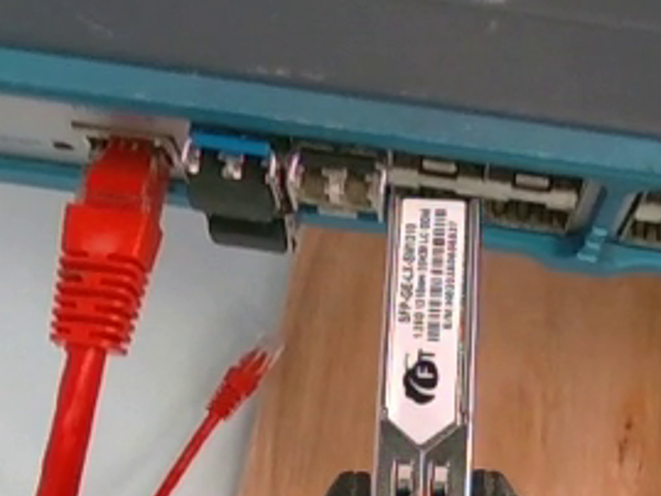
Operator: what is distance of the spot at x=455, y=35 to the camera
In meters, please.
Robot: About 0.136 m.
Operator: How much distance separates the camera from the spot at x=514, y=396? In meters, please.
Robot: Looks like 0.410 m.
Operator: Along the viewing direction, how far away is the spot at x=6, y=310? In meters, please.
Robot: Close to 0.462 m.
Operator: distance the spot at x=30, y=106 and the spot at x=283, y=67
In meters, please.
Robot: Roughly 0.044 m.
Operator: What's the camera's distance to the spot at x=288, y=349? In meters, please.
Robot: Somewhere near 0.432 m.
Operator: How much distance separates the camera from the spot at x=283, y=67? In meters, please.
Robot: I'd estimate 0.136 m.
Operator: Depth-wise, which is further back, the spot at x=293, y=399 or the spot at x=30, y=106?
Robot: The spot at x=293, y=399 is more distant.
